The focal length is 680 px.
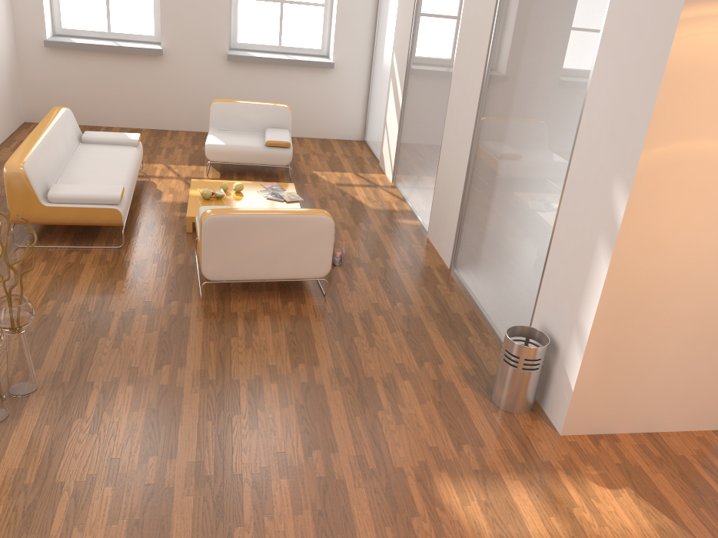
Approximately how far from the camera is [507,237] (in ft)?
15.0

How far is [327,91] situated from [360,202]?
101 inches

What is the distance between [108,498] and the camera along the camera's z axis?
3.04m

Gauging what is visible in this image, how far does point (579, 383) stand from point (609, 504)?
632mm

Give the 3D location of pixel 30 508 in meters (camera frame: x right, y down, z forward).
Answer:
(-1.43, 1.04, 2.94)

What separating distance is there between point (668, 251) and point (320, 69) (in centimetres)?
628

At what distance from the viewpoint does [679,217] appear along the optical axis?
3.30m

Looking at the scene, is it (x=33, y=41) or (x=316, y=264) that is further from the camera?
(x=33, y=41)

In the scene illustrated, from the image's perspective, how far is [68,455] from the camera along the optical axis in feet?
10.7

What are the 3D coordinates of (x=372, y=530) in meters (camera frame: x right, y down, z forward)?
(0.06, 1.17, 3.02)

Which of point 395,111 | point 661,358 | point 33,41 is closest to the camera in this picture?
point 661,358

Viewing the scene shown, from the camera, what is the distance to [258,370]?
4.07m

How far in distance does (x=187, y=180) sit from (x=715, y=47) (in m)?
5.29

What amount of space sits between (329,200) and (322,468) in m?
3.95

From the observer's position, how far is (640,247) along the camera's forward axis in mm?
3334

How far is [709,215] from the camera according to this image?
3323 millimetres

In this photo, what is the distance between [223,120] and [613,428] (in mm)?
5426

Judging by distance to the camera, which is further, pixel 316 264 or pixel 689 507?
pixel 316 264

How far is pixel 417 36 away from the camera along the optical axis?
6.84m

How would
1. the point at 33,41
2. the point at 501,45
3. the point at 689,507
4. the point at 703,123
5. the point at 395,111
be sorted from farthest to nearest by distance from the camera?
the point at 33,41 > the point at 395,111 > the point at 501,45 > the point at 689,507 > the point at 703,123

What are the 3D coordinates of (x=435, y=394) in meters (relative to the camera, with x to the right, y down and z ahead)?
(0.45, 0.74, 4.02)

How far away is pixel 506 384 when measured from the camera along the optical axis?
3.89 meters

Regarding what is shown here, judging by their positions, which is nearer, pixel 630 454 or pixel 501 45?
pixel 630 454
